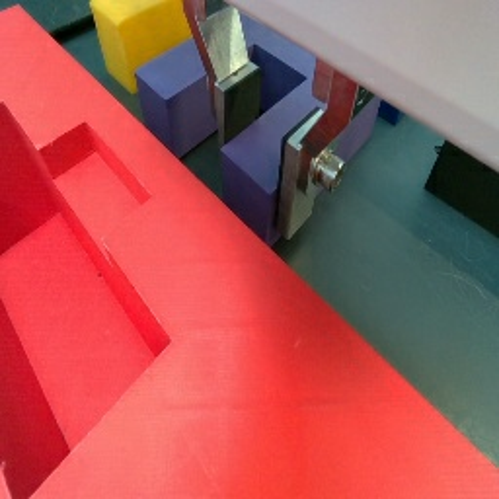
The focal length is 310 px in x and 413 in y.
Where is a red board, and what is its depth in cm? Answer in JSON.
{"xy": [258, 388], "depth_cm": 6.3}
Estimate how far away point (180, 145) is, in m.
0.17
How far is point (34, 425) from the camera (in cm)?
8.2
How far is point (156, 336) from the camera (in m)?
0.08
